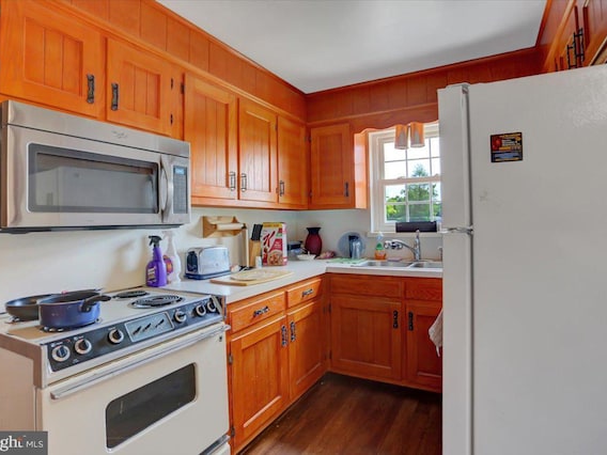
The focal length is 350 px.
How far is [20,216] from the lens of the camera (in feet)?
4.12

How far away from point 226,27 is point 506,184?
176cm

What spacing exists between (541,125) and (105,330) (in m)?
1.59

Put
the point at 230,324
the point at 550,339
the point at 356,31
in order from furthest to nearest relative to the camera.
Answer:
1. the point at 356,31
2. the point at 230,324
3. the point at 550,339

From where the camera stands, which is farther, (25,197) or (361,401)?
(361,401)

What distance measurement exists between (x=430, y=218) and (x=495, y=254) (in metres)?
1.90

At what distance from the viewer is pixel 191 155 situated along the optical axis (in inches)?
77.7

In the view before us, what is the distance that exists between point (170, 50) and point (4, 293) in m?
1.38

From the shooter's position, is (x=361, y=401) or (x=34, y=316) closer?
(x=34, y=316)

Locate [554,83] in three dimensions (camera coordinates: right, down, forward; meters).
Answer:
(0.81, -0.46, 1.10)

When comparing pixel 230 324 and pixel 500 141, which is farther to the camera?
pixel 230 324

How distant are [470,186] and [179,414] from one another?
4.69 ft

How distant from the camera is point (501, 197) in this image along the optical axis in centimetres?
116

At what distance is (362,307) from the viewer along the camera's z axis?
2.52m

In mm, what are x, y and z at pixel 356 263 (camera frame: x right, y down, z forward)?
(437, 293, 2853)

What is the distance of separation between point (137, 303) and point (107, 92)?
940mm

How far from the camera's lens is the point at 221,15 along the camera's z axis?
6.33 ft

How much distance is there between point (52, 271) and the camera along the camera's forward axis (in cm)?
162

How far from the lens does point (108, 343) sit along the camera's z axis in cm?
119

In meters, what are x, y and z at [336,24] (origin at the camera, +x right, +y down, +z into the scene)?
(0.19, -1.17, 2.00)

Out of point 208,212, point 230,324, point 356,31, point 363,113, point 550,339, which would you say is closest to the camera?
point 550,339

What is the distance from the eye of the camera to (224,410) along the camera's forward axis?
165 cm

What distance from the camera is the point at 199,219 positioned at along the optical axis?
2403 millimetres
